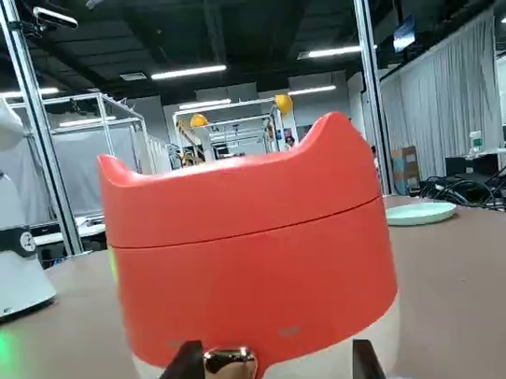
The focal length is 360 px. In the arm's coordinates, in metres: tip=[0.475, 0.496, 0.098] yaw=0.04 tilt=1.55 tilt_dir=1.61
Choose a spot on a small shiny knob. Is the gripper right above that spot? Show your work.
Small shiny knob: at (229, 367)
Where the gripper would land: below the image
Offset right in the image ≈ -0.025 m
Offset up in the image ≈ 0.006 m
Image right, in the arm's axes = (cos(yaw), sin(yaw)) = (cos(0.04), sin(0.04)) = (0.999, 0.040)
Image up, in the arm's axes = (-sin(yaw), cos(yaw)) = (-0.040, 0.999)
Move = offset right × image right + offset up × image up = -0.025 × (0.999, 0.040) + 0.006 × (-0.040, 0.999) = (-0.025, 0.005) m
New position = tip + move = (0.475, 0.496) + (-0.025, 0.005) = (0.450, 0.501) m
Distance to move = √((-0.025)² + 0.005²) = 0.025 m
Lined up (within 0.02 m)? 0.025 ≥ 0.02, so no
